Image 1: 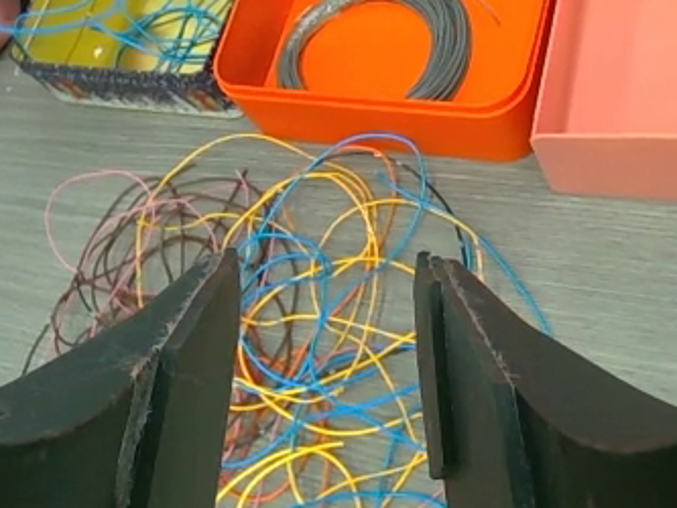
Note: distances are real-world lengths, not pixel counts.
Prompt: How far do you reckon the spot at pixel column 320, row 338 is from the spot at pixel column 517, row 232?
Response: The estimated distance from the spot at pixel column 517, row 232 to the spot at pixel column 320, row 338 is 118 millimetres.

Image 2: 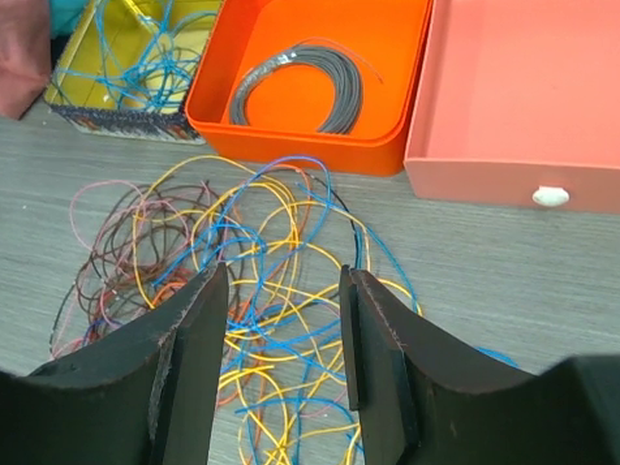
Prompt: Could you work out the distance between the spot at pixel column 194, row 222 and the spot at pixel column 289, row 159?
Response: The real-world distance between the spot at pixel column 194, row 222 and the spot at pixel column 289, row 159 is approximately 102 millimetres.

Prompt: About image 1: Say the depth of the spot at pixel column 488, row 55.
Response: The photo places the spot at pixel column 488, row 55 at a depth of 452 millimetres.

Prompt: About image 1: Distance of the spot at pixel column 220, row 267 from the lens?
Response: Looking through the camera, the spot at pixel column 220, row 267 is about 135 millimetres away.

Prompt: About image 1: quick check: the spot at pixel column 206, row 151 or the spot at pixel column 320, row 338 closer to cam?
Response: Between the spot at pixel column 206, row 151 and the spot at pixel column 320, row 338, the one more in the foreground is the spot at pixel column 320, row 338.

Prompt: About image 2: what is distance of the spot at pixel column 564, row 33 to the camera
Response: The range from the camera to the spot at pixel column 564, row 33 is 400 millimetres.

